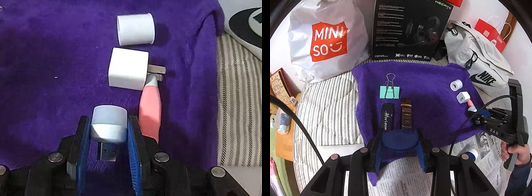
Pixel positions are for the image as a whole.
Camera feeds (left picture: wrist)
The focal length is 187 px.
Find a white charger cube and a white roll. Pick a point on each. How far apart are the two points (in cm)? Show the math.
White charger cube: at (129, 67), depth ≈ 13.7 cm
White roll: at (135, 28), depth ≈ 15.9 cm
Difference in the image plane ≈ 3.6 cm
Depth difference = 15.9 - 13.7 = 2.2 cm
Distance = sqrt(difference in the image plane^2 + depth difference^2) = sqrt(3.6^2 + 2.2^2) = 4.2 cm
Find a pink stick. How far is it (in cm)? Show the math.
Position in the image: (150, 107)
Edges: (138, 107), (161, 108)
Span in the image = sqrt((161 - 138)^2 + (108 - 107)^2) = 23 px
Real span ≈ 1.7 cm
Distance from the camera = focal length * real span / span in the image = 187 * 1.7 / 23 = 13.8 cm
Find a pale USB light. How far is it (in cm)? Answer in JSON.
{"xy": [107, 122], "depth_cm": 10.8}
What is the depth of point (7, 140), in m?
0.139
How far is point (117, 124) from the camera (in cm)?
10.8
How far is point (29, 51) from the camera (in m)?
0.184
